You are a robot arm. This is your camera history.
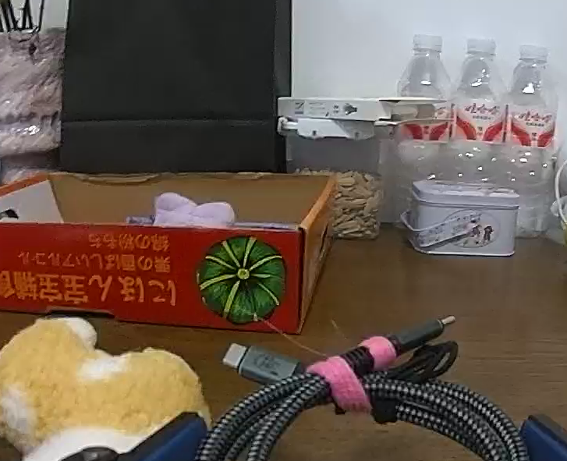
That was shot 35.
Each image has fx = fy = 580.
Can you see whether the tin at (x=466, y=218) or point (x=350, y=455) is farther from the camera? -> tin at (x=466, y=218)
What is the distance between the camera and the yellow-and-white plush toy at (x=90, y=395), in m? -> 0.19
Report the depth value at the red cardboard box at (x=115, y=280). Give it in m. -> 0.38
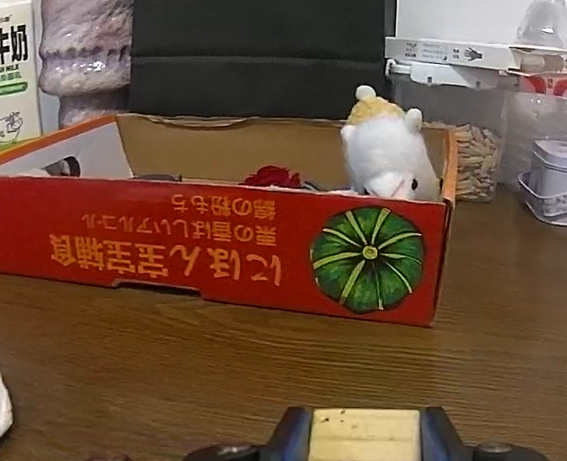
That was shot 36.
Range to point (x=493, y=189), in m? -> 0.51
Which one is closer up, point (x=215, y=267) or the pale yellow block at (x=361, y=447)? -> pale yellow block at (x=361, y=447)
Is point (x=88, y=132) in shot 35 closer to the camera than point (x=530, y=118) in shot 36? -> Nope.
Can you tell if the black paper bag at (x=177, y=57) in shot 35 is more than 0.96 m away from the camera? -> Nope.
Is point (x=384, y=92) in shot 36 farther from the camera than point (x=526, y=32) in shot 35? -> Nope.
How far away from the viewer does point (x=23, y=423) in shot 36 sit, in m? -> 0.23
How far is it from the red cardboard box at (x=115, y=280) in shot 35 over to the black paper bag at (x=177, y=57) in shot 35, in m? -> 0.29
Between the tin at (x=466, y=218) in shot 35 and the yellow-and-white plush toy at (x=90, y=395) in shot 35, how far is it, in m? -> 0.44
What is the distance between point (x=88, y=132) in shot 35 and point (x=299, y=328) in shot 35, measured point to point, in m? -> 0.38
